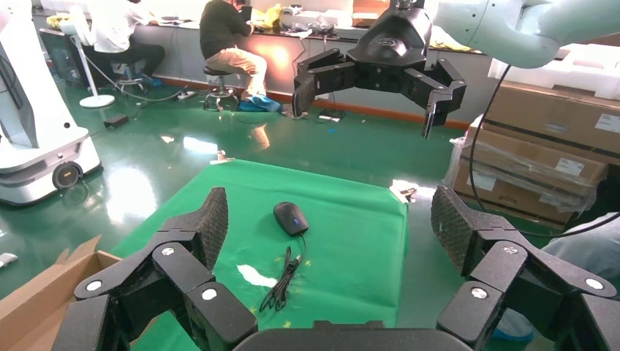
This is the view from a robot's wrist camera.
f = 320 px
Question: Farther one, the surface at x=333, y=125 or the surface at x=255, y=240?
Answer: the surface at x=333, y=125

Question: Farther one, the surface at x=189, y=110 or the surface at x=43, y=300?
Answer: the surface at x=189, y=110

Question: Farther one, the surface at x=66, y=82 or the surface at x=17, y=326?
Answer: the surface at x=66, y=82

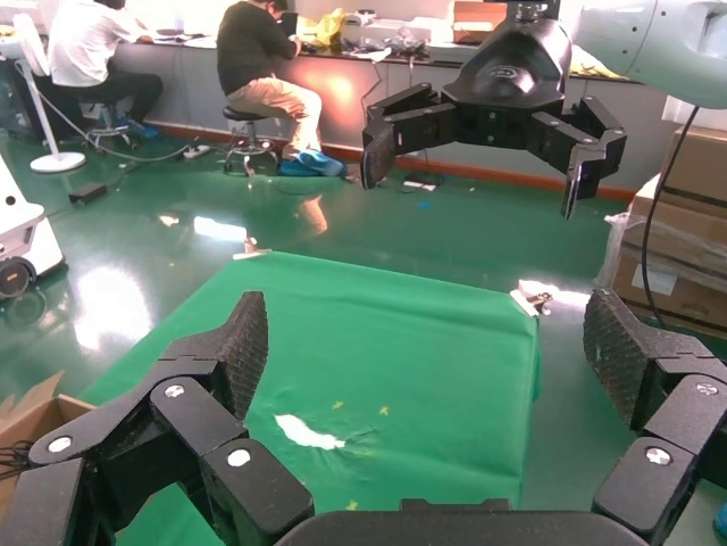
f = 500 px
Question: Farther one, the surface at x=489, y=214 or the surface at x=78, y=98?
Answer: the surface at x=78, y=98

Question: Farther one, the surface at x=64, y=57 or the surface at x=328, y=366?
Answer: the surface at x=64, y=57

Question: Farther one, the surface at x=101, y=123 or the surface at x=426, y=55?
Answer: the surface at x=101, y=123

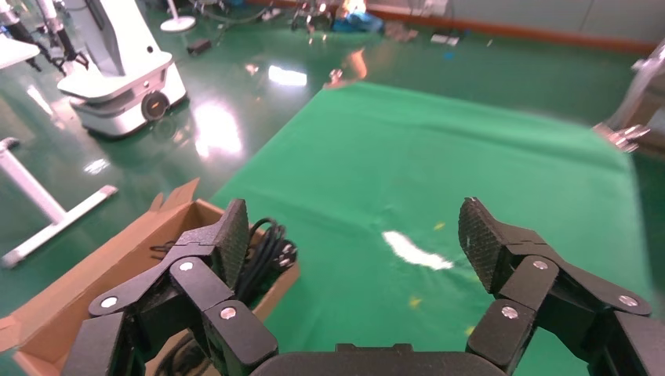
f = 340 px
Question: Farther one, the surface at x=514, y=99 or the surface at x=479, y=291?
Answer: the surface at x=514, y=99

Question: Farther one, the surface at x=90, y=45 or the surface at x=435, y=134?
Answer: the surface at x=90, y=45

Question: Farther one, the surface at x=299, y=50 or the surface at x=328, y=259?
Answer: the surface at x=299, y=50

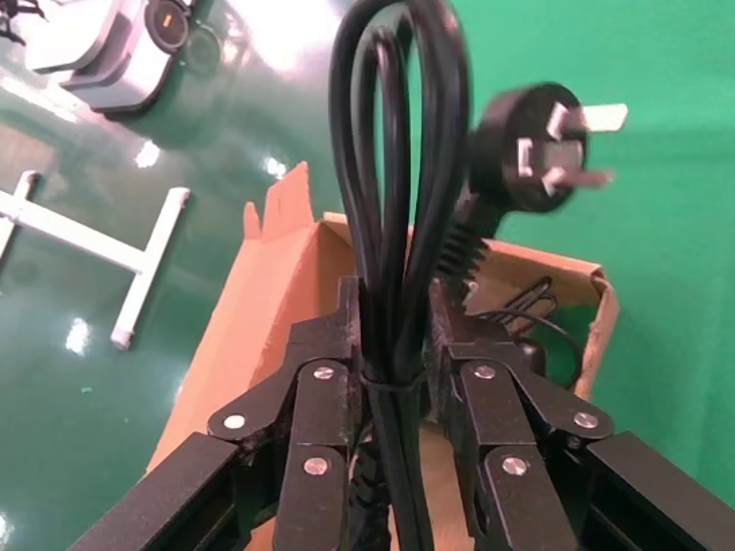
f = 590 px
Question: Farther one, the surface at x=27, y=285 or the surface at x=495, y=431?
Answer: the surface at x=27, y=285

